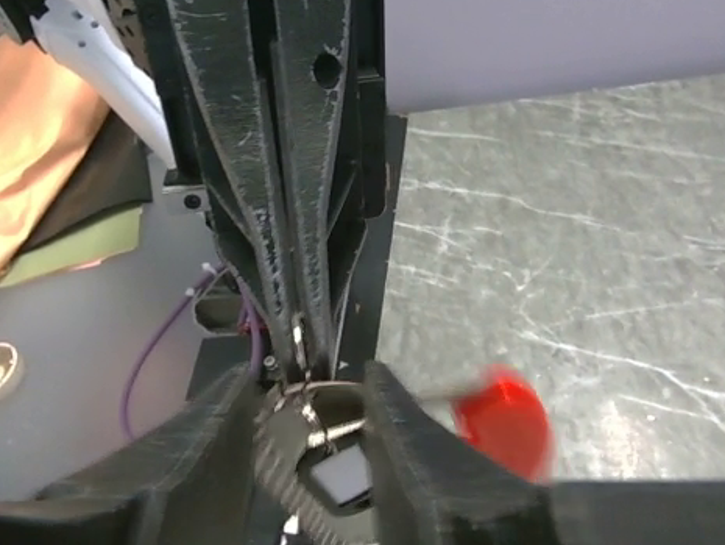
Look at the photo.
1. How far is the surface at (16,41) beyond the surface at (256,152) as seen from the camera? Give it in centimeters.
31.4 cm
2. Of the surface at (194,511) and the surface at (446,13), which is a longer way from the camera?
The surface at (446,13)
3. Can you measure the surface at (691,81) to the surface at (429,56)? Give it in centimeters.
26.7 cm
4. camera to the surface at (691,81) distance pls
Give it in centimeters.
64.0 cm
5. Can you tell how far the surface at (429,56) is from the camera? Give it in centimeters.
69.3 cm
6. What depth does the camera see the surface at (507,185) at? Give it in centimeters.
60.8 cm
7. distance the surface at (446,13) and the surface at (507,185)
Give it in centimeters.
19.8 cm
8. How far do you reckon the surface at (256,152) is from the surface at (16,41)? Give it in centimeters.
42.5 cm
